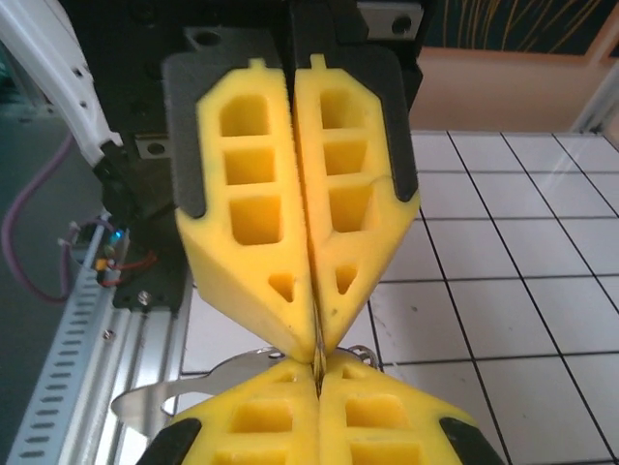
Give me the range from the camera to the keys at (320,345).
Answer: 0.077 m
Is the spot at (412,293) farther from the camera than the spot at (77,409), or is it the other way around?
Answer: The spot at (412,293)
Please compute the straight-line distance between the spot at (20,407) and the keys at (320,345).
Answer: 0.393 m
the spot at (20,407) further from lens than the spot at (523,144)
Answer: No
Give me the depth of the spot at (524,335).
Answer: 0.422 m
